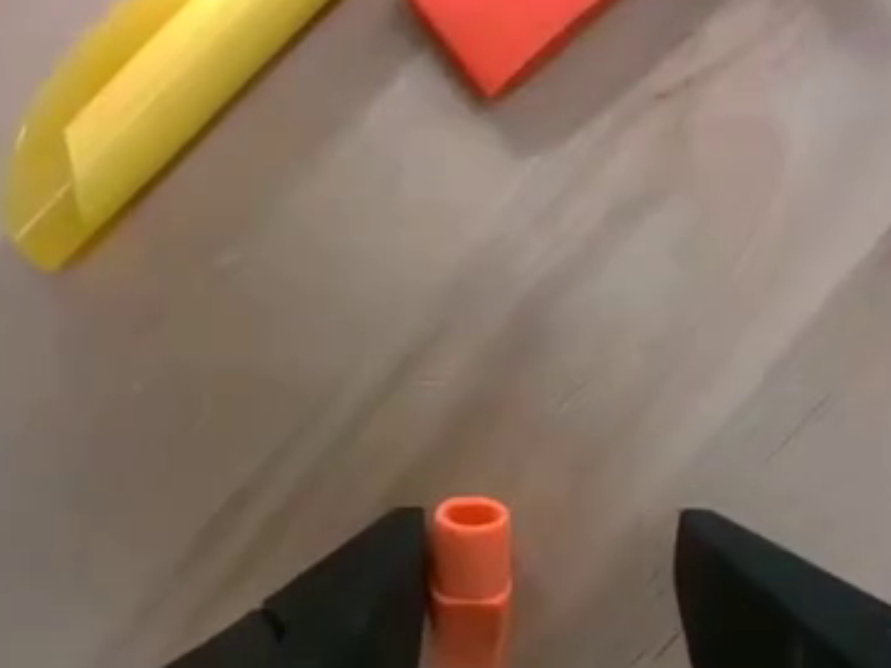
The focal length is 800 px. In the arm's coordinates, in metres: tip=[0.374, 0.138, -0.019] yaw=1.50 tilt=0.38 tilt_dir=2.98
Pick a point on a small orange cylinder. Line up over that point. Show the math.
Small orange cylinder: at (471, 577)
Going straight down, the gripper lands at: (564, 549)
Gap right in the picture: about -0.013 m
Gap up in the picture: about -0.001 m
Picture right, in the arm's axes = (cos(yaw), sin(yaw)) = (cos(1.50), sin(1.50)) = (0.071, 0.997)
Picture up, in the arm's axes = (-sin(yaw), cos(yaw)) = (-0.997, 0.071)
Move = gap right * picture right + gap up * picture up = -0.013 * (0.071, 0.997) + (-0.001) * (-0.997, 0.071) = (0.000, -0.013) m
Goal = tip + move = (0.374, 0.138) + (0.000, -0.013) = (0.374, 0.125) m
Distance to move = sqrt(0.000^2 + (-0.013)^2) = 0.013 m
Lined up before moving (within 0.02 m)? 0.013 < 0.02, so yes
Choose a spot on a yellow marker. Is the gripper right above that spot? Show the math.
Yellow marker: at (164, 80)
Going straight down, the gripper lands at: (564, 549)
Gap right in the picture: about -0.049 m
Gap up in the picture: about 0.058 m
Picture right, in the arm's axes = (cos(yaw), sin(yaw)) = (cos(1.50), sin(1.50)) = (0.071, 0.997)
Picture up, in the arm's axes = (-sin(yaw), cos(yaw)) = (-0.997, 0.071)
Move = gap right * picture right + gap up * picture up = -0.049 * (0.071, 0.997) + 0.058 * (-0.997, 0.071) = (-0.061, -0.045) m
Goal = tip + move = (0.374, 0.138) + (-0.061, -0.045) = (0.313, 0.093) m
Distance to move = sqrt((-0.061)^2 + (-0.045)^2) = 0.076 m
Lined up (within 0.02 m)? 0.076 >= 0.02, so no
